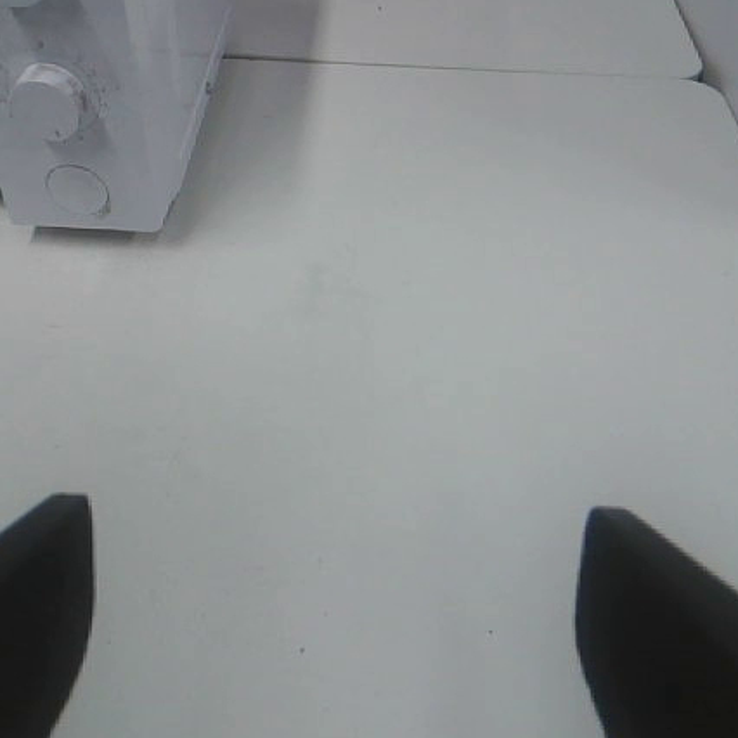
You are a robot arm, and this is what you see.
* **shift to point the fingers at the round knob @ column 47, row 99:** left: 151 millimeters and up: 31 millimeters
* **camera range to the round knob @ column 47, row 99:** 448 millimeters
